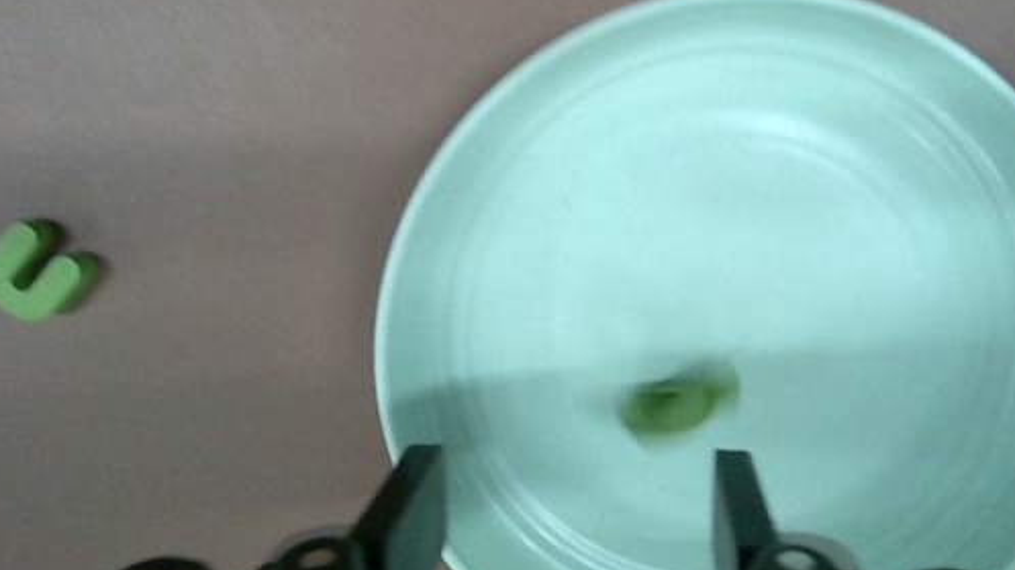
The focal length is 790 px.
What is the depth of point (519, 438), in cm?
22.9
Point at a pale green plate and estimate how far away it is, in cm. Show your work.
Location: (781, 186)
Edges: (634, 7), (807, 531)
Apparent size = √((807 - 634)² + (531 - 7)²) = 552 px
Actual size ≈ 16.1 cm
Distance = focal length × actual size / apparent size = 790 × 16.1 / 552 = 23.0 cm
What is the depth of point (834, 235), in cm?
22.6
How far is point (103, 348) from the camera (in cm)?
23.2
